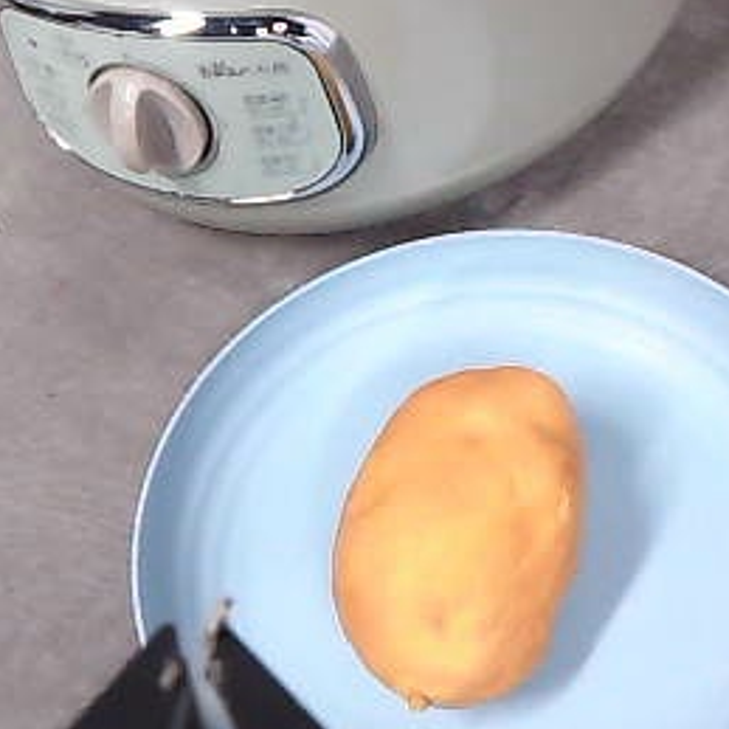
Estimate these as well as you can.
Q1. I want a half-size crop that excludes the part of the plate @ <699, 676>. Which half do I discard, left or right?
A1. right

Q2. Compared with the orange-brown potato @ <457, 544>, is the knob @ <144, 113> the object that calls for a narrower grip from the robot hand?
A2. yes

Q3. If the arm on the image's left takes whichever of the two is further left, which does it take, the orange-brown potato @ <457, 544> or the knob @ <144, 113>?
A3. the knob

Q4. Which would take more copies to span the length of a table: the orange-brown potato @ <457, 544> or the knob @ <144, 113>?
A4. the knob

Q5. Taking x as the pixel column, increasing rightward, which object would argmin over x return: the knob @ <144, 113> or the orange-brown potato @ <457, 544>?
A5. the knob

Q6. With sorted(objs, key=lambda o: -o.x), would the plate @ <699, 676> appear after or before a detection at the image's centre column?
A6. before

